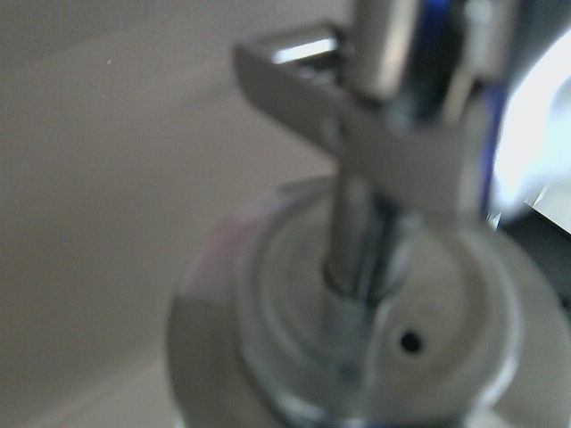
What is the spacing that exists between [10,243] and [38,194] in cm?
3.8

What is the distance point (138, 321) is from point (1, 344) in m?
0.104

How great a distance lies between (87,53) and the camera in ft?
0.700

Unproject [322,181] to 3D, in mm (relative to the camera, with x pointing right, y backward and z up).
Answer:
(13, -150, 11)

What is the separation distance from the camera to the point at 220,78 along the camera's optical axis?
269 mm

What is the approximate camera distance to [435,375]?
0.117 meters

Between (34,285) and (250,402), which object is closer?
(250,402)

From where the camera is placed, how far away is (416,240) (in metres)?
0.141

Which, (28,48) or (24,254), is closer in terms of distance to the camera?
(28,48)

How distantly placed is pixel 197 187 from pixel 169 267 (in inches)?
3.18

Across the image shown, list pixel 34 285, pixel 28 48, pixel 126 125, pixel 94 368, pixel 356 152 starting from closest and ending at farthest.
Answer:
pixel 356 152 → pixel 28 48 → pixel 126 125 → pixel 34 285 → pixel 94 368

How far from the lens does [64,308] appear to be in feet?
1.009

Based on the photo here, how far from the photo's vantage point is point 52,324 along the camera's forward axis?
1.016 ft

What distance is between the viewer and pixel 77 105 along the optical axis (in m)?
0.226

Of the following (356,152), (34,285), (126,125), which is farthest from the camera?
(34,285)

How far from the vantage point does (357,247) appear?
11.1 centimetres

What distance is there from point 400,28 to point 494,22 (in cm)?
1.5

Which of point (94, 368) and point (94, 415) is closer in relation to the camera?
point (94, 368)

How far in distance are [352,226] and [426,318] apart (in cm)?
4.5

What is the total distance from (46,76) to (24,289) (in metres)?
0.149

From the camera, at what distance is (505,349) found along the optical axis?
0.401ft

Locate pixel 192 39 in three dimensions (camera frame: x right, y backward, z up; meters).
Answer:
(-0.055, -0.243, 0.102)

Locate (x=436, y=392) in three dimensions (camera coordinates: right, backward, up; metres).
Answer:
(0.042, -0.114, -0.050)
